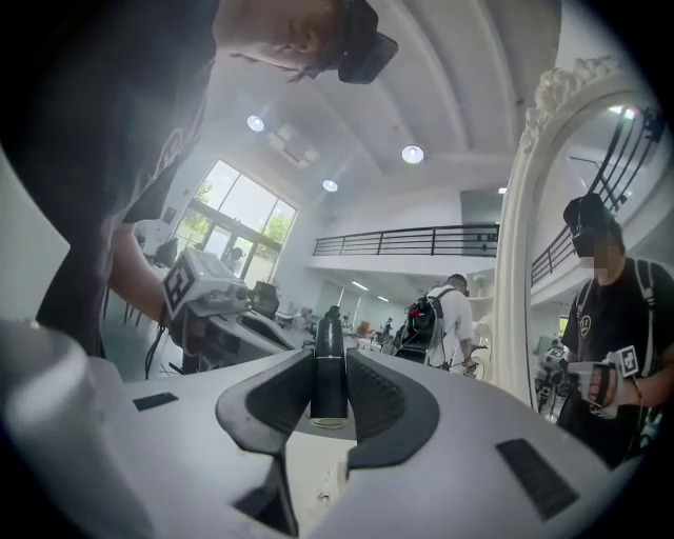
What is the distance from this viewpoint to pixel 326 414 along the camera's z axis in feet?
0.26

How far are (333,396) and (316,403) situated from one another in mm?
12

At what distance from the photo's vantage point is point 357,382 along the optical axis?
89 mm

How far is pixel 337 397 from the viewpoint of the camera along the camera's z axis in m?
0.09

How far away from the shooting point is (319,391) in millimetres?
90

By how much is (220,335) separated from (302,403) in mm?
102

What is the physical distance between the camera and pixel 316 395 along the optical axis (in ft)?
0.29

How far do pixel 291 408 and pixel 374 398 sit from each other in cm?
4.9

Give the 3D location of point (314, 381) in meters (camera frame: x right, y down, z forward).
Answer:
(-0.014, 0.078, 0.095)

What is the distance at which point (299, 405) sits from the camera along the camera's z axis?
0.267ft

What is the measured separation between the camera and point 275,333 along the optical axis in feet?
0.50

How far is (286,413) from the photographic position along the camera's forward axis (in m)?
0.07

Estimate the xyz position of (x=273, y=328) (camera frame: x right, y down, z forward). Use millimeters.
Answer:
(-64, 63, 154)

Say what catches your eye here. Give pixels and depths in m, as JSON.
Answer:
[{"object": "slim black makeup tube", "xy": [330, 364], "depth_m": 0.100}]

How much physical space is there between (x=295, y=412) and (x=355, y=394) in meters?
0.04
